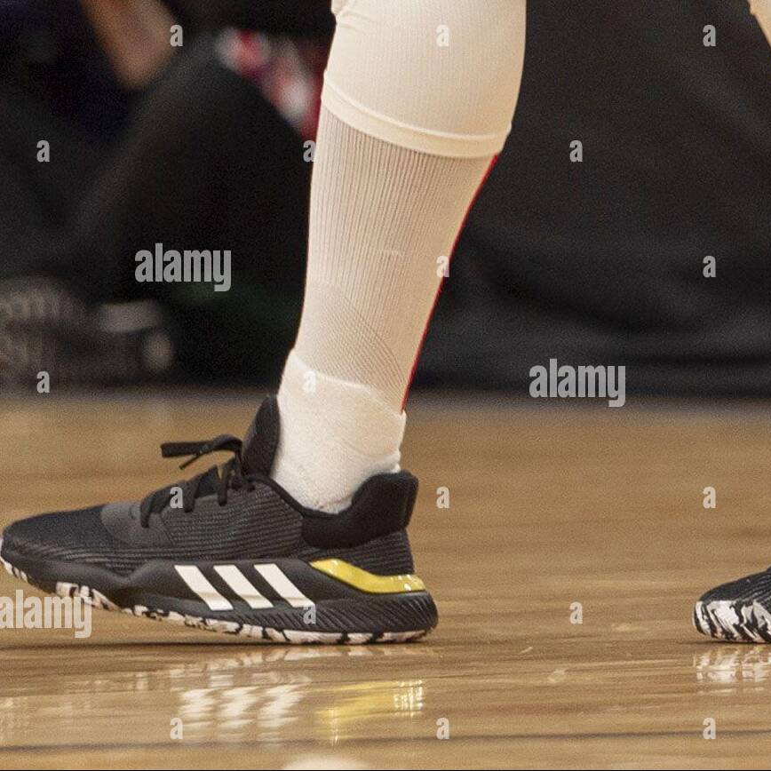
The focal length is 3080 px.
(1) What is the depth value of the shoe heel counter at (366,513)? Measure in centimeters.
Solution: In camera coordinates, the shoe heel counter at (366,513) has a depth of 228 centimeters.
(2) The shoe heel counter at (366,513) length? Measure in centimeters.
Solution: From one end to the other, the shoe heel counter at (366,513) is roughly 9 centimeters.
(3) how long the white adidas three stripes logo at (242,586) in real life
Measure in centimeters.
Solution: The physical length of the white adidas three stripes logo at (242,586) comes to roughly 10 centimeters.
